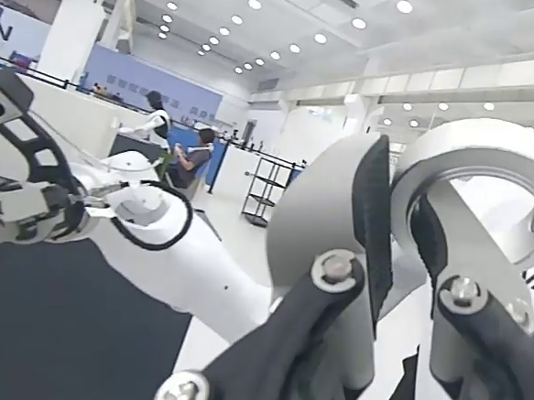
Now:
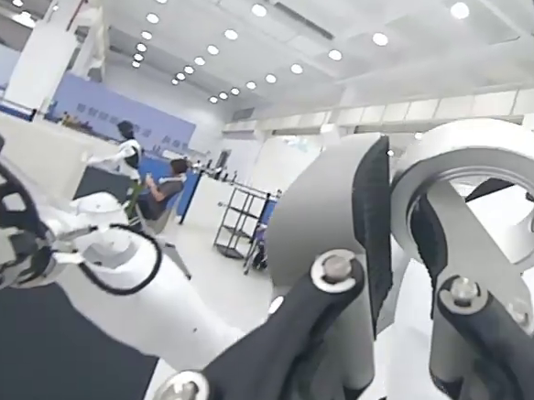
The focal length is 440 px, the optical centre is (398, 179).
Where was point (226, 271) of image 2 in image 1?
[254, 237]
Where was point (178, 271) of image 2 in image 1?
[208, 231]
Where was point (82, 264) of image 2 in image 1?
[115, 218]
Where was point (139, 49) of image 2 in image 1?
[165, 20]
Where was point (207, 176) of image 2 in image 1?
[234, 146]
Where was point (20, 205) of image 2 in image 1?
[52, 161]
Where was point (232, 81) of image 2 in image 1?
[256, 51]
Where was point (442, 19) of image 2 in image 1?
out of view
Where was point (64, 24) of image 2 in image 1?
out of view
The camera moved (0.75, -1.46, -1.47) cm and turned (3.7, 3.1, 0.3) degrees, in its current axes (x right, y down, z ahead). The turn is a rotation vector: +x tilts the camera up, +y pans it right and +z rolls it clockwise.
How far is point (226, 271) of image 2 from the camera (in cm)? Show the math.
In image 1: (254, 237)
Lens distortion: small
Corrected for the turn = (254, 237) rotated by (-3.7, -3.1, -0.3) degrees = (226, 268)
Shift in y = 268 - 271 = -3 px, too small to triangulate
Depth ≈ 521.5 cm
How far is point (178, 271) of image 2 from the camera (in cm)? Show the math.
In image 1: (208, 231)
Lens distortion: small
Corrected for the turn = (208, 231) rotated by (-3.7, -3.1, -0.3) degrees = (177, 263)
Shift in y = 263 - 271 = -8 px, too small to triangulate
Depth ≈ 54.9 cm
